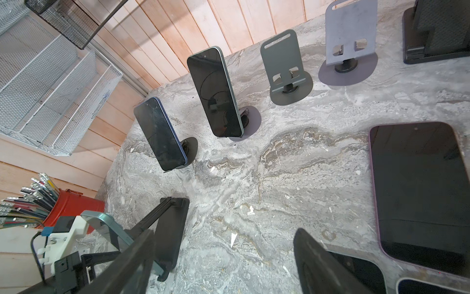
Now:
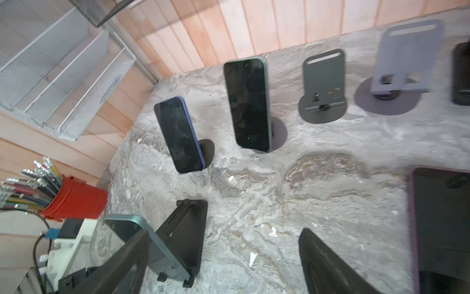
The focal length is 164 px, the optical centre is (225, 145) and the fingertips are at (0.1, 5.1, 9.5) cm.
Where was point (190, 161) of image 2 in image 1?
[171, 156]
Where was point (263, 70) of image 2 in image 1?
[220, 56]
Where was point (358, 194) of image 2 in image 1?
[325, 161]
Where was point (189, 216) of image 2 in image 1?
[172, 212]
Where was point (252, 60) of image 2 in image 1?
[210, 50]
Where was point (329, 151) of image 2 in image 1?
[298, 127]
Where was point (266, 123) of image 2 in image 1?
[234, 108]
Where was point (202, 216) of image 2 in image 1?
[184, 210]
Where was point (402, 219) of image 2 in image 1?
[365, 177]
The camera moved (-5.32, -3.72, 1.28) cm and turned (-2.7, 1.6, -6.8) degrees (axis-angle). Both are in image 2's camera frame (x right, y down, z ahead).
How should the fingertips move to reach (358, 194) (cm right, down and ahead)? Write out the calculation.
Same point in image 1: (325, 161)
Lens distortion: small
Without the rotation = (325, 161) rotated by (2.7, -1.6, 6.8) degrees = (316, 164)
Disparity in x = 316 - 358 = -42 px
Pixels from centre = 316 - 225 = 91 px
Depth = (focal length × move right - pixels from centre × move ahead) / disparity = (164 × (-5.32) - 91 × 1.28) / (-42) = (-872.48 - 116.48) / (-42) = -988.96 / (-42) = 23.5 cm
Right of the camera ≈ 19.2 cm
Down from the camera ≈ 6.6 cm
From the fingertips = (right, down, depth) - fingertips = (19.2, 6.6, 23.5) - (0.1, 5.1, 9.5) = (19.1, 1.5, 14.0) cm
Between the fingers? no
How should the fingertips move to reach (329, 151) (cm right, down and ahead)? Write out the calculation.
Same point in image 1: (298, 127)
Lens distortion: small
Without the rotation = (298, 127) rotated by (2.7, -1.6, 6.8) degrees = (295, 128)
Disparity in x = 295 - 329 = -34 px
Pixels from centre = 295 - 225 = 70 px
Depth = (focal length × move right - pixels from centre × move ahead) / disparity = (164 × (-5.32) - 70 × 1.28) / (-34) = (-872.48 - 89.6) / (-34) = -962.08 / (-34) = 28.3 cm
Right of the camera = (x - centre x) × depth / focal length = (329 - 225) × 28.3 / 164 = 17.9 cm
Down from the camera = (y - centre y) × depth / focal length = (151 - 145) × 28.3 / 164 = 1.0 cm
From the fingertips = (right, down, depth) - fingertips = (17.9, 1.0, 28.3) - (0.1, 5.1, 9.5) = (17.8, -4.1, 18.8) cm
Between the fingers? no
